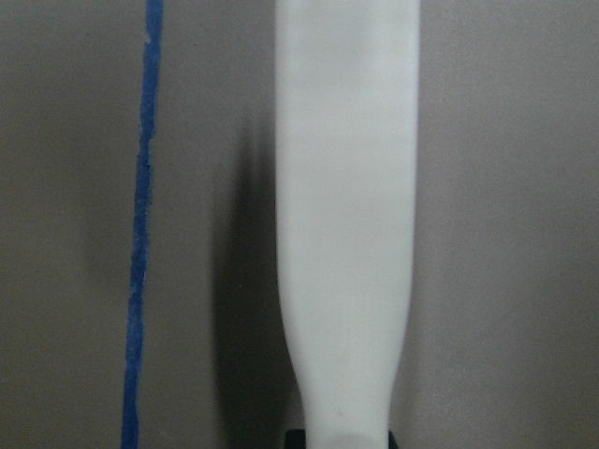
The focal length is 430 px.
Can you tell how far the surface at (502,385) is from the camera?

9.5 inches.

please estimate depth for the surface at (36,31)

9.9 inches.

depth check: the surface at (420,235) vs the surface at (306,200), which is farther

The surface at (420,235).

